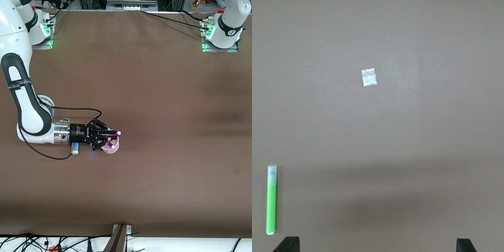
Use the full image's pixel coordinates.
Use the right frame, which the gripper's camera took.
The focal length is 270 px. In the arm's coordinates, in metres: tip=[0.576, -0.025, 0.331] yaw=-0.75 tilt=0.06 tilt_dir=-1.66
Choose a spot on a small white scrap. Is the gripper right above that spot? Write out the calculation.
Small white scrap: at (370, 78)
Spot straight below the gripper: (384, 153)
Gap right in the picture: about -0.021 m
Gap up in the picture: about 0.137 m
Picture right, in the arm's axes = (cos(yaw), sin(yaw)) = (cos(-0.75), sin(-0.75)) = (0.732, -0.682)
Picture up, in the arm's axes = (-sin(yaw), cos(yaw)) = (0.682, 0.732)
Move = gap right * picture right + gap up * picture up = -0.021 * (0.732, -0.682) + 0.137 * (0.682, 0.732) = (0.078, 0.115) m
Target = tip + move = (0.576, -0.025) + (0.078, 0.115) = (0.654, 0.090) m
Length of the move = sqrt(0.078^2 + 0.115^2) = 0.139 m
Lined up (within 0.02 m)? 0.139 >= 0.02, so no
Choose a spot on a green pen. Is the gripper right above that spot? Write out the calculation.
Green pen: at (271, 201)
Spot straight below the gripper: (384, 153)
Gap right in the picture: about -0.214 m
Gap up in the picture: about -0.084 m
Picture right, in the arm's axes = (cos(yaw), sin(yaw)) = (cos(-0.75), sin(-0.75)) = (0.732, -0.682)
Picture up, in the arm's axes = (-sin(yaw), cos(yaw)) = (0.682, 0.732)
Move = gap right * picture right + gap up * picture up = -0.214 * (0.732, -0.682) + (-0.084) * (0.682, 0.732) = (-0.214, 0.084) m
Target = tip + move = (0.576, -0.025) + (-0.214, 0.084) = (0.362, 0.059) m
Length of the move = sqrt((-0.214)^2 + 0.084^2) = 0.230 m
Lined up (within 0.02 m)? 0.230 >= 0.02, so no
